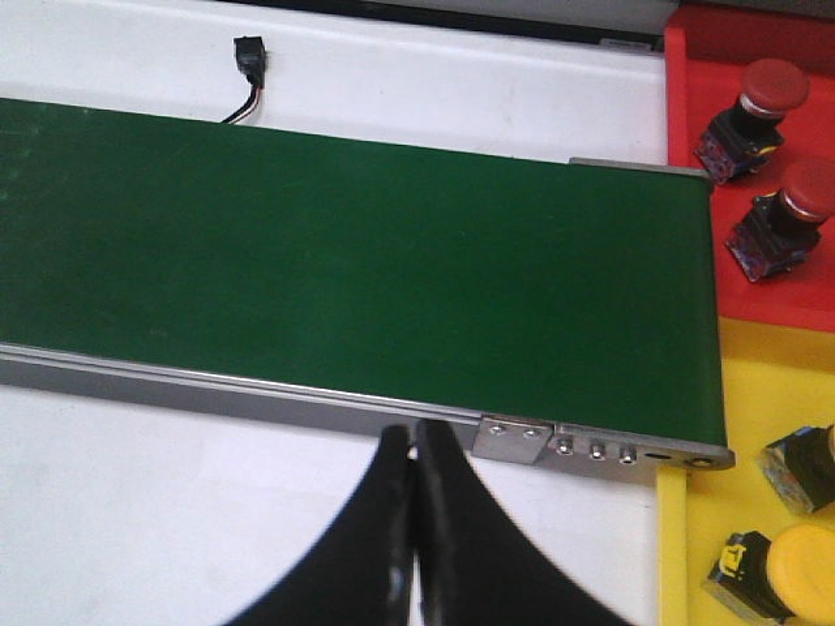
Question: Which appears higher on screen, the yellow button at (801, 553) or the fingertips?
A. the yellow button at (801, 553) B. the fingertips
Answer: B.

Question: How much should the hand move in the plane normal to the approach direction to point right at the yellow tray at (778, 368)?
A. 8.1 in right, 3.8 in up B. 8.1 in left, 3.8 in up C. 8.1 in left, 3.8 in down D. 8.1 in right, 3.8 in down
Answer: D.

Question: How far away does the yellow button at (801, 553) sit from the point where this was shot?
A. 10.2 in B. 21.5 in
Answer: A.

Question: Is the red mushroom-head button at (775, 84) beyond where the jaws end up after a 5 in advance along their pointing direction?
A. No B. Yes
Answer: B.

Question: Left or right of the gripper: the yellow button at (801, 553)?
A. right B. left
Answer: A.

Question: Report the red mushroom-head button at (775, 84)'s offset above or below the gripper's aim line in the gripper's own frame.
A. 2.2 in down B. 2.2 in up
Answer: B.

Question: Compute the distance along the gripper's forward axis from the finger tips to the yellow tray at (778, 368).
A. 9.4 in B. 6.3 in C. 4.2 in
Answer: A.

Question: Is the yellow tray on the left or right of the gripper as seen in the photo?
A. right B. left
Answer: A.

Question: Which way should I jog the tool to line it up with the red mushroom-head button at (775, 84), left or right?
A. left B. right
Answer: B.

